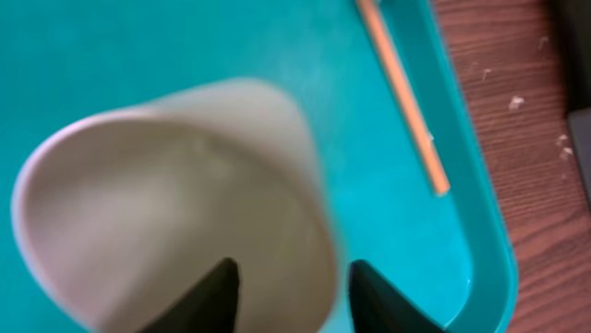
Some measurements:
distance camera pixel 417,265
6.5 inches
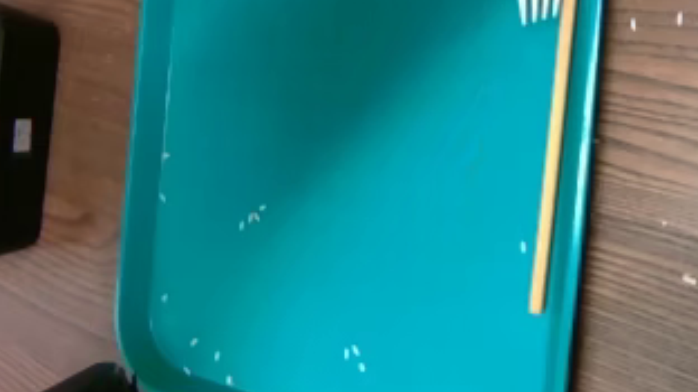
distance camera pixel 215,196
18.1 inches
